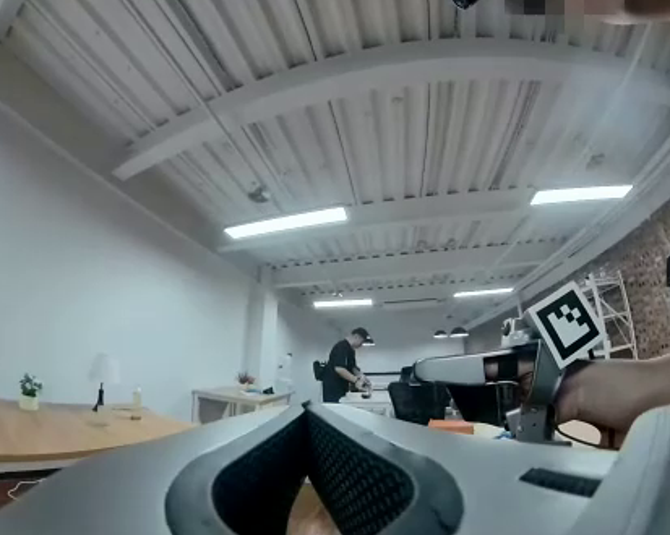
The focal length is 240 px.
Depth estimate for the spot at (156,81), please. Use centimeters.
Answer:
107.5 centimeters
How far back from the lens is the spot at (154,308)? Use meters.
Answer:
1.862 meters
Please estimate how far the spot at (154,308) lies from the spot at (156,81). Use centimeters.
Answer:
183.7 centimeters
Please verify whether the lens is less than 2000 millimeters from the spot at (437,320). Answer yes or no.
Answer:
no
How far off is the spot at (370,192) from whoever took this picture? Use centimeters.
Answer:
223.7 centimeters
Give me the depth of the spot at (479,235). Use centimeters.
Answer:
300.6 centimeters
